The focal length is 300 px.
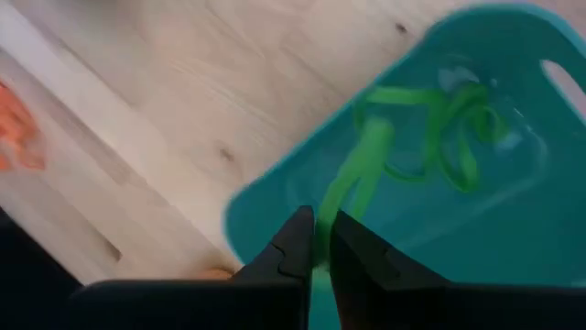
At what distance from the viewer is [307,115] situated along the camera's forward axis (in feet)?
0.583

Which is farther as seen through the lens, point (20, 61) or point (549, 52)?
point (20, 61)

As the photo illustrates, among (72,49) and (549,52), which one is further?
(72,49)

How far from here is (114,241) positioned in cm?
28.1

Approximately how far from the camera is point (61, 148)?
263 mm

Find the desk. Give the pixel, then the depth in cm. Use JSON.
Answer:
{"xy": [183, 82], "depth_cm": 19.9}

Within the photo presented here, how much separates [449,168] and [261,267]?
0.129 metres

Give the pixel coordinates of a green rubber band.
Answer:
(368, 156)

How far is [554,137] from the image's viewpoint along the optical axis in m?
0.134

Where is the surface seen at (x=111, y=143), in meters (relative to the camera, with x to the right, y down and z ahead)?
(-0.148, -0.019, 0.240)

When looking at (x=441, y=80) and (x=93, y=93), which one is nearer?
(x=441, y=80)

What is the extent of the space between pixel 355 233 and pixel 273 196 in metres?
0.101

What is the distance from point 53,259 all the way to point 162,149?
0.233 m

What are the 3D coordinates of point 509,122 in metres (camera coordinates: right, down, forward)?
(0.102, -0.021, 0.139)

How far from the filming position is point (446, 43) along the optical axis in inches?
4.82

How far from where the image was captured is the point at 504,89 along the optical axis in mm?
134

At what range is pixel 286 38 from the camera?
0.548 feet

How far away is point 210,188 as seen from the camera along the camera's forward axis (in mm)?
221

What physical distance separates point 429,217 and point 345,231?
104mm

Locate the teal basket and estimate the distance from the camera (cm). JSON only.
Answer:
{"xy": [274, 198], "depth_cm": 17.9}
